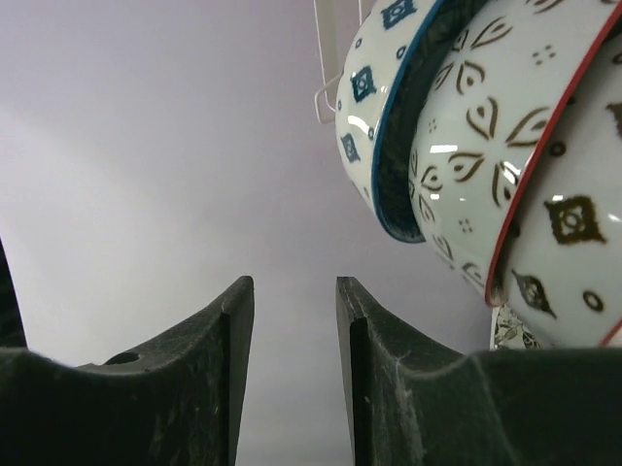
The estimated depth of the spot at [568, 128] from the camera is 0.077 m.
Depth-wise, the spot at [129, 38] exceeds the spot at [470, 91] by 0.512 m.
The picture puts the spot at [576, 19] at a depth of 0.078 m.
